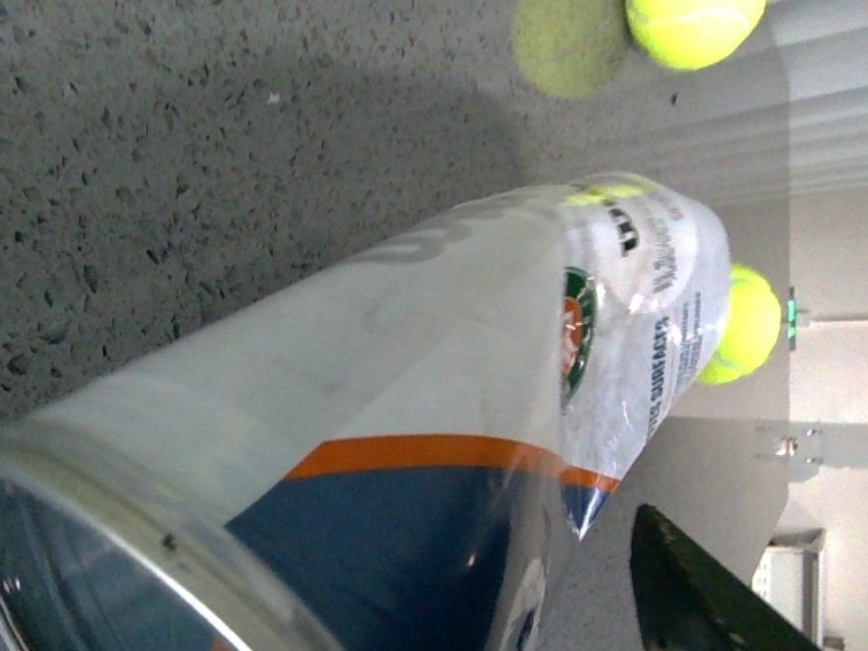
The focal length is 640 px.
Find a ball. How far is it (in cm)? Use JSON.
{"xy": [687, 32], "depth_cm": 30.0}
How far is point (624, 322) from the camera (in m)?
0.150
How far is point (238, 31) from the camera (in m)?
0.126
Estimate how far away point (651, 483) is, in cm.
37.7
